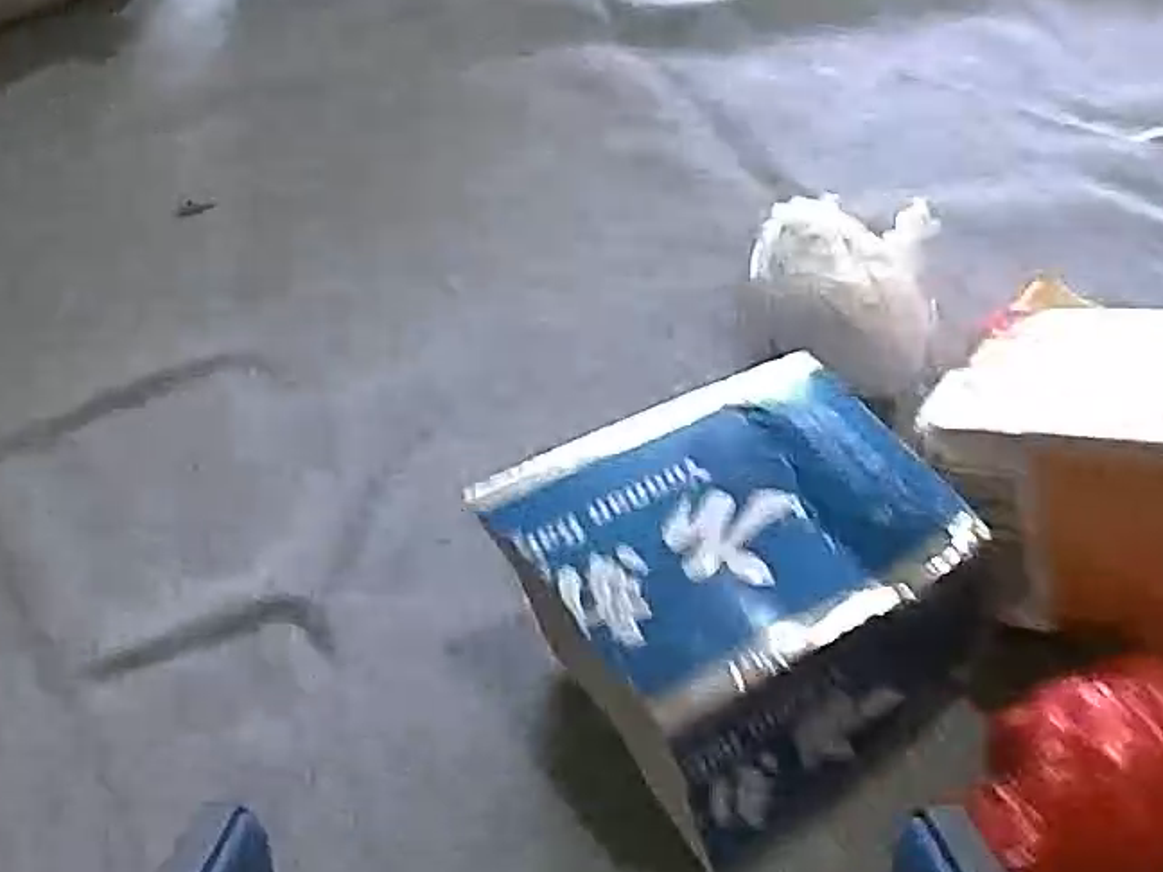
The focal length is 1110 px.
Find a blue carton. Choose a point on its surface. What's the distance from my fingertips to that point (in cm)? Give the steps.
Where the fingertips would meet: pixel (572, 825), depth ≈ 13.1 cm
Blue carton: pixel (751, 573), depth ≈ 17.7 cm
Ahead = object depth − fingertip depth = 17.7 − 13.1 = 4.6 cm
Right of the fingertips ≈ 2.9 cm
Down from the fingertips ≈ -2.9 cm
Distance = √(ahead² + right² + down²) = √(4.6² + 2.9² + (-2.9)²) = 6.2 cm
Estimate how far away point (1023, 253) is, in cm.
28.1
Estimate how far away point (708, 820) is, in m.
0.18
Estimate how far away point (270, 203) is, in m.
0.28
